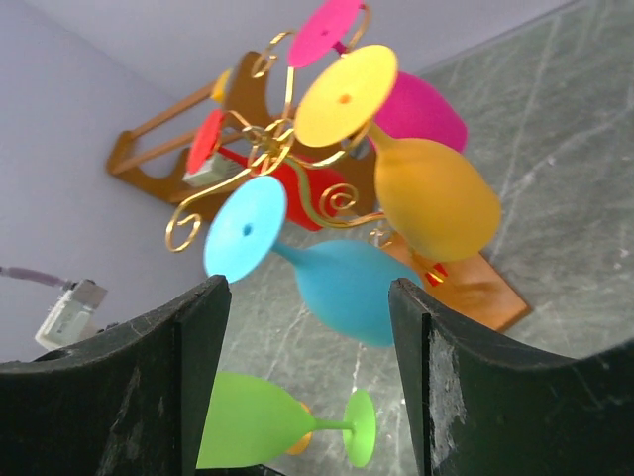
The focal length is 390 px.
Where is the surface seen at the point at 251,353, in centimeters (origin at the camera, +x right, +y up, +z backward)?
(-13.9, -22.3, -73.5)

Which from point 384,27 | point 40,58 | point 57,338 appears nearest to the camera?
point 57,338

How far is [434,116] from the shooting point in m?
0.348

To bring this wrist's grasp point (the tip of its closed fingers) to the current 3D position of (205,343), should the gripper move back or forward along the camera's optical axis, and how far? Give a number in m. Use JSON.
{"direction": "back", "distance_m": 0.030}

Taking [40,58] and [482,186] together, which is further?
[40,58]

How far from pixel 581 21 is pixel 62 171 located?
939 millimetres

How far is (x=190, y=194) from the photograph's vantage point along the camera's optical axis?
0.837 metres

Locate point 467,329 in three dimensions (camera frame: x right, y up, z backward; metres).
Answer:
(0.033, -0.022, -0.090)

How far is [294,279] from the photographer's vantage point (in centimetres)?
73.9

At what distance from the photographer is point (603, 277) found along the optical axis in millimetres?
404

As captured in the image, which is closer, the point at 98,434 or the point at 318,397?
the point at 98,434

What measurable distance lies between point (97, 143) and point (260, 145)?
685 mm

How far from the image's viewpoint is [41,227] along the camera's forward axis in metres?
0.743

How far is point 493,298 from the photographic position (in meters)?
0.454

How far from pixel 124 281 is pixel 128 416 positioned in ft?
2.845

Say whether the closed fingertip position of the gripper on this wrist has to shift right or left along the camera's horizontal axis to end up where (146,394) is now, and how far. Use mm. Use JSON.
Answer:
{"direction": "left", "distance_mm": 34}

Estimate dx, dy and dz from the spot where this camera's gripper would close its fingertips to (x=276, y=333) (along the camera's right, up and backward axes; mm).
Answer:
(-84, -163, -561)

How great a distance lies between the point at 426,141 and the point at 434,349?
22.3 centimetres

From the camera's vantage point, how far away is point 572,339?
0.401 m

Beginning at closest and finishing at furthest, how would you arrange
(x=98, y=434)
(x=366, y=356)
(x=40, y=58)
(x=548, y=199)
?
(x=98, y=434) < (x=548, y=199) < (x=366, y=356) < (x=40, y=58)

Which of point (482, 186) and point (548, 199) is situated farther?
point (548, 199)

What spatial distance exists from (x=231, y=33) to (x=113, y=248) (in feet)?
1.670

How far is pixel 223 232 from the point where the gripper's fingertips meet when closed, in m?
0.135

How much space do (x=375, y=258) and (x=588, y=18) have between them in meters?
0.517

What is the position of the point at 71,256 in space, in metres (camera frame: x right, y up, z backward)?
(-0.507, -0.042, -0.774)

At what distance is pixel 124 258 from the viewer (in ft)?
2.773

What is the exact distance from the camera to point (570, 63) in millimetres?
531
